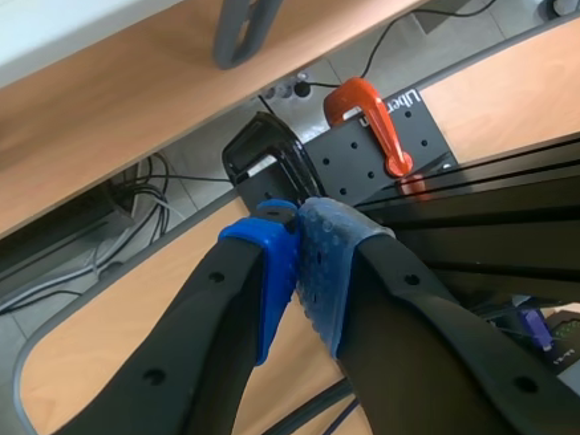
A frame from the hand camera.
Question: Pick the nearer of the point at (552,280) and the point at (174,40).
Answer: point at (552,280)

Question: Looking at this photo, what's the depth of the point at (439,403) (centimetres)?
Answer: 7.8

Question: So how far is the point at (447,41) from the point at (169,410) (centimetres)?
Answer: 141.2

